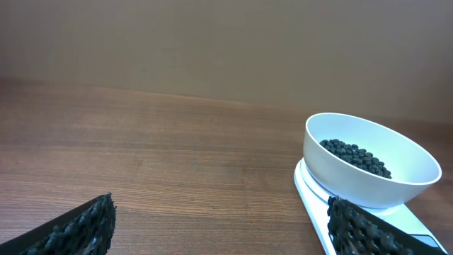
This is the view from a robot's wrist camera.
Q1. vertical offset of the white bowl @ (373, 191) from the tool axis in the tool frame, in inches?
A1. The up/down move of the end effector in its own frame that lines it up with the white bowl @ (373, 191) is 4.2in down.

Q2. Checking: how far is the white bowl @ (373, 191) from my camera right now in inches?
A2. Its depth is about 10.1in.

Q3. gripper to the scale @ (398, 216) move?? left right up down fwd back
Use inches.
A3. To get to the scale @ (398, 216): 9.3in right, 6.8in down and 6.1in forward.

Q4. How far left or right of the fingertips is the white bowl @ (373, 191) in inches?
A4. Just about 6.5in right.

